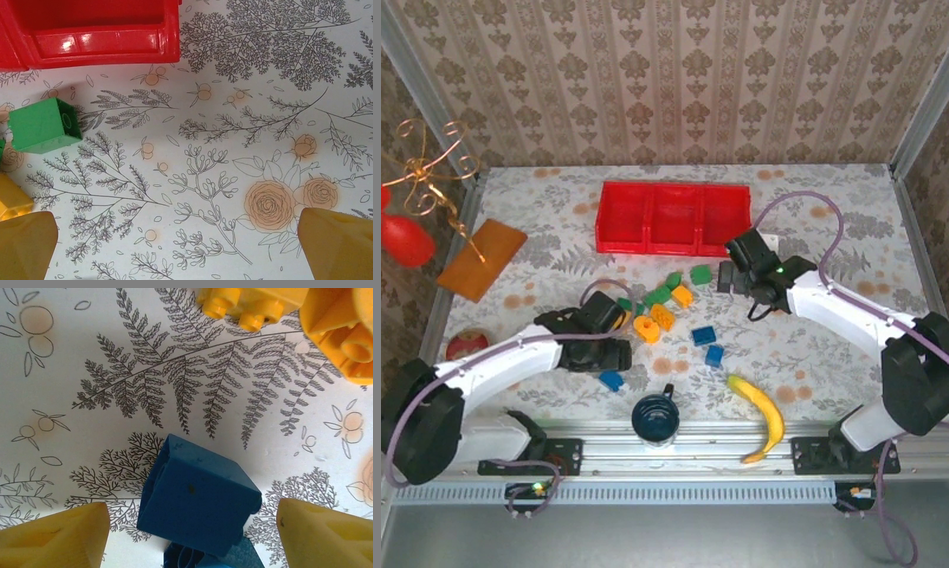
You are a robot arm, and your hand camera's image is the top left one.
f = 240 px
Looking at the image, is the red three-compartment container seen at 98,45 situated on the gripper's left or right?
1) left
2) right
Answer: 1) left
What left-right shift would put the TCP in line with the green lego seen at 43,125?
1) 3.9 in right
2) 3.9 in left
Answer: 2) 3.9 in left
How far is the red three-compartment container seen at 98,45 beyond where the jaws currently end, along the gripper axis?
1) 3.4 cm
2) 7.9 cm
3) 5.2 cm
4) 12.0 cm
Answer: 4) 12.0 cm
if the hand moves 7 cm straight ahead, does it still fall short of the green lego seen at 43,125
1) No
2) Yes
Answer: 2) Yes
